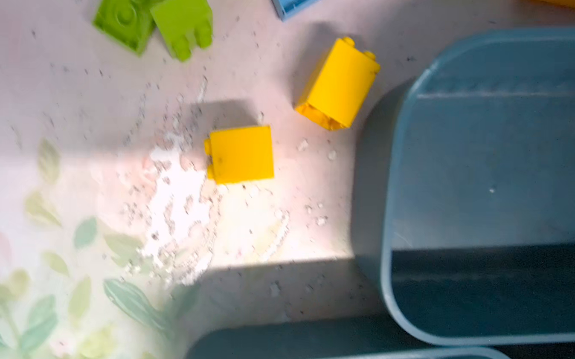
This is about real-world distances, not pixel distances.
Next, the distance between the spot at (182, 135) and the spot at (48, 348).
19.5 cm
What's the depth to the spot at (10, 21)?
16.9 cm or so.
Relative to the spot at (182, 135), how far back does the spot at (448, 194) sit?
Just about 5.3 cm.
10 cm: is the spot at (564, 70) farther than that from the camera? Write 1 for yes and 0 for no.
1
What depth would a depth sensor at the camera report for the spot at (355, 354)?
About 17.7 cm.
i need the depth for the spot at (85, 153)
I'd say 18.6 cm.
What's the straight distance from the spot at (448, 194) over to the spot at (355, 354)?
About 14.3 cm, straight-line.
Determine whether the spot at (48, 348) is located at a distance greater than 30 cm from the camera. Write 1 for yes and 0 for no.
0
